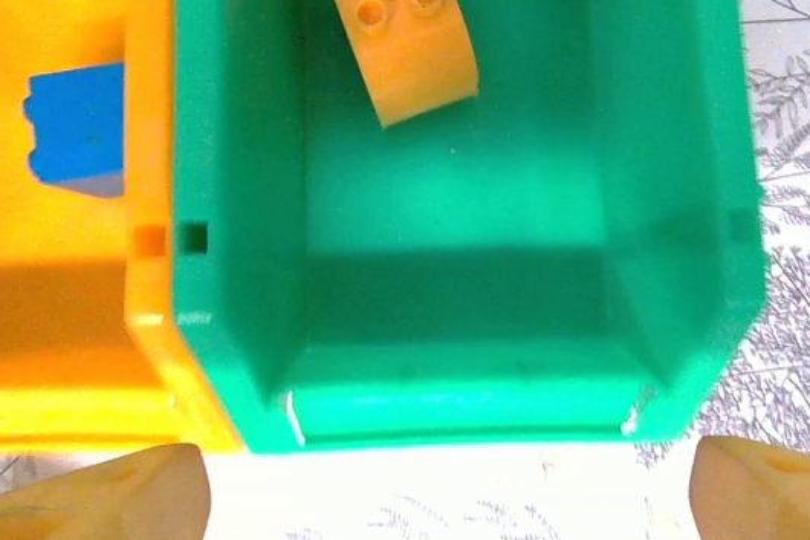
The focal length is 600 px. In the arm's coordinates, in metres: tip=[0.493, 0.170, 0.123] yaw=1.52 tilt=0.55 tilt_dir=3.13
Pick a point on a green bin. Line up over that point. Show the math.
Green bin: at (668, 182)
Going straight down, the gripper lands at: (452, 407)
Gap right in the picture ≈ 0.054 m
Gap up in the picture ≈ 0.055 m
Picture right, in the arm's axes = (cos(yaw), sin(yaw)) = (cos(1.52), sin(1.52)) = (0.051, 0.999)
Picture up, in the arm's axes = (-sin(yaw), cos(yaw)) = (-0.999, 0.051)
Move = gap right · picture right + gap up · picture up = 0.054 · (0.051, 0.999) + 0.055 · (-0.999, 0.051) = (-0.052, 0.057) m
Target = tip + move = (0.493, 0.170) + (-0.052, 0.057) = (0.441, 0.227) m
Length of the move = √((-0.052)² + 0.057²) = 0.077 m
Lined up already (within 0.02 m)? 0.077 ≥ 0.02, so no
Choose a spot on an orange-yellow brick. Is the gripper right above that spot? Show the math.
Orange-yellow brick: at (396, 11)
Going straight down, the gripper lands at: (452, 407)
Gap right in the picture ≈ -0.013 m
Gap up in the picture ≈ 0.105 m
Picture right, in the arm's axes = (cos(yaw), sin(yaw)) = (cos(1.52), sin(1.52)) = (0.051, 0.999)
Picture up, in the arm's axes = (-sin(yaw), cos(yaw)) = (-0.999, 0.051)
Move = gap right · picture right + gap up · picture up = -0.013 · (0.051, 0.999) + 0.105 · (-0.999, 0.051) = (-0.106, -0.008) m
Target = tip + move = (0.493, 0.170) + (-0.106, -0.008) = (0.387, 0.162) m
Length of the move = √((-0.106)² + (-0.008)²) = 0.106 m
Lined up (within 0.02 m)? 0.106 ≥ 0.02, so no
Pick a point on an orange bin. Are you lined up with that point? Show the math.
Orange bin: at (42, 396)
Going straight down, the gripper lands at: (452, 407)
Gap right in the picture ≈ -0.107 m
Gap up in the picture ≈ 0.003 m
Picture right, in the arm's axes = (cos(yaw), sin(yaw)) = (cos(1.52), sin(1.52)) = (0.051, 0.999)
Picture up, in the arm's axes = (-sin(yaw), cos(yaw)) = (-0.999, 0.051)
Move = gap right · picture right + gap up · picture up = -0.107 · (0.051, 0.999) + 0.003 · (-0.999, 0.051) = (-0.008, -0.107) m
Target = tip + move = (0.493, 0.170) + (-0.008, -0.107) = (0.485, 0.063) m
Length of the move = √((-0.008)² + (-0.107)²) = 0.107 m
Lined up (within 0.02 m)? 0.107 ≥ 0.02, so no
